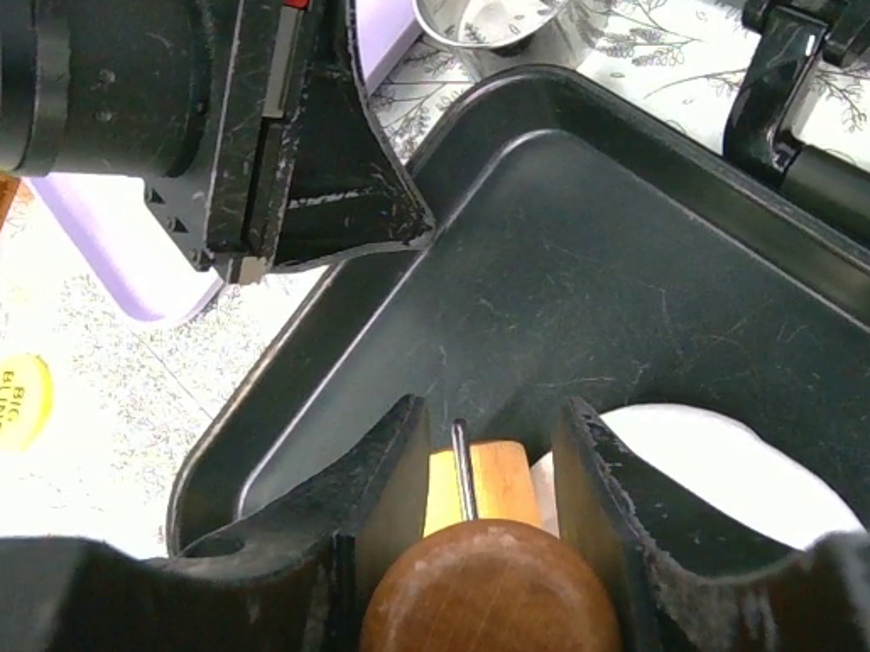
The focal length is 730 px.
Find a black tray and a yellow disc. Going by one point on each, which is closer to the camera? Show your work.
Black tray: at (620, 281), depth ~ 25.5 cm
Yellow disc: at (12, 407), depth ~ 36.3 cm
Depths: 25.5 < 36.3
Answer: black tray
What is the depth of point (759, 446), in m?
0.218
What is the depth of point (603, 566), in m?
0.080
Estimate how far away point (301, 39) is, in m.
0.186
